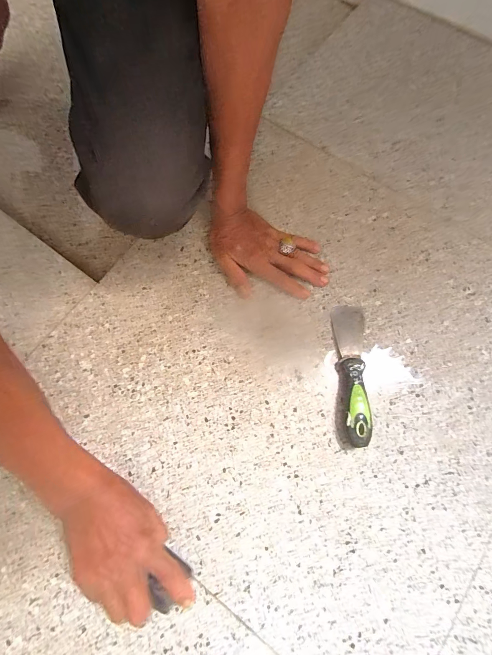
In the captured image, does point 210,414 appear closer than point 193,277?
Yes

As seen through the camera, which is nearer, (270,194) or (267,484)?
(267,484)

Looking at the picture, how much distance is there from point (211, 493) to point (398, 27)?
869mm

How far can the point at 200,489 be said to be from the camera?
0.367 meters

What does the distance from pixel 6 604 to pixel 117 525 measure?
7.50 inches

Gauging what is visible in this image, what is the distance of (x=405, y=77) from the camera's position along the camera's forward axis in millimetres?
548

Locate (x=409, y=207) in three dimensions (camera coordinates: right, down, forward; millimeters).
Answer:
(258, -189, 473)

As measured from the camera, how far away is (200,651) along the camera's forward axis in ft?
1.058

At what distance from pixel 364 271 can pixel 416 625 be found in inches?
16.74

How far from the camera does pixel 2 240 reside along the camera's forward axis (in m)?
0.468

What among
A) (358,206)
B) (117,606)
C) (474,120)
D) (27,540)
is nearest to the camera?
(117,606)

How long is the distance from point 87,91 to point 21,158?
38.9cm

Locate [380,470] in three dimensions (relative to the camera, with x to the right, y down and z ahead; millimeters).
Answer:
(166, 177, 370)

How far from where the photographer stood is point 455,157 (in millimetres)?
500

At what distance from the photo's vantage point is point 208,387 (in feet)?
1.313

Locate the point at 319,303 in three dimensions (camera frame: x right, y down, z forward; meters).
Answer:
(0.106, -0.035, 0.432)

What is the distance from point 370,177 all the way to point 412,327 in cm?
25.5

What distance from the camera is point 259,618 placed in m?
0.329

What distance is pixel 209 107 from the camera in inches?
12.27

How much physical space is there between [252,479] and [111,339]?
0.870 feet

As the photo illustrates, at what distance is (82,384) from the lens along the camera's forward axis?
1.320 ft

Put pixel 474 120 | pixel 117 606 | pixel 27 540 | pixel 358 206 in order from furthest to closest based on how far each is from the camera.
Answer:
pixel 474 120, pixel 358 206, pixel 27 540, pixel 117 606

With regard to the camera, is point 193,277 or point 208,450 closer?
point 208,450
